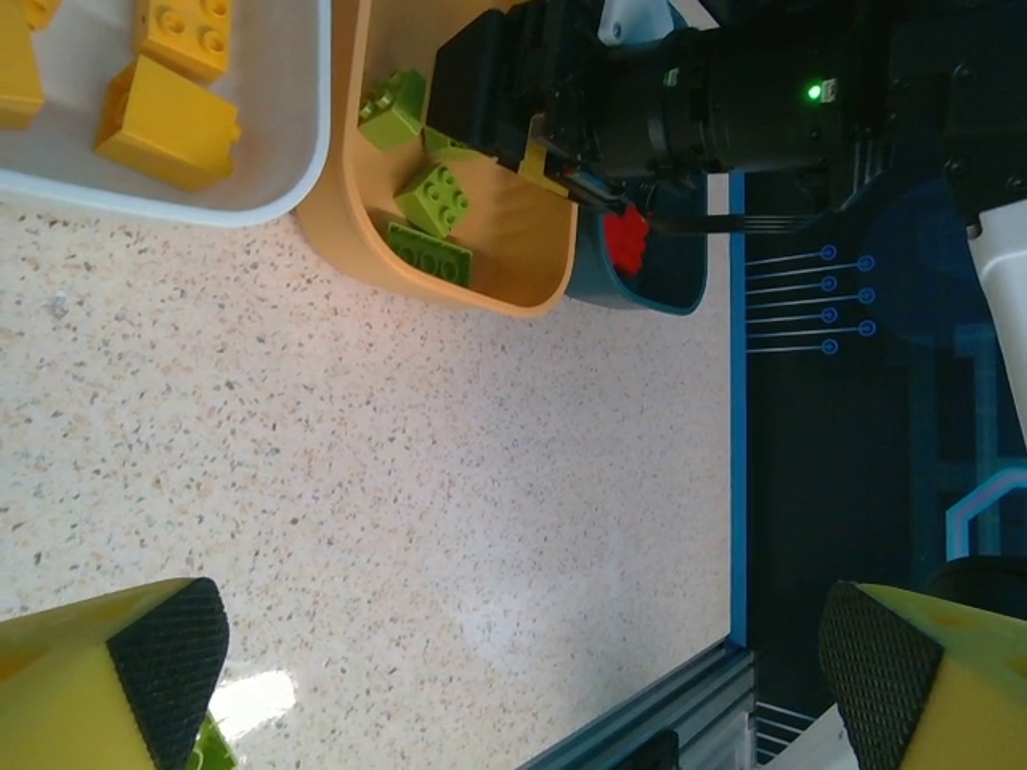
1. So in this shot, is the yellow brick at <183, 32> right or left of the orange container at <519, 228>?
Left
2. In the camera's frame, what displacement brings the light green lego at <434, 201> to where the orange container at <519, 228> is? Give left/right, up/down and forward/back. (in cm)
Right 4.8 centimeters, down 0.2 centimeters, forward 5.3 centimeters
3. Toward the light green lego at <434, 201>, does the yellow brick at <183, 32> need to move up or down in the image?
Down
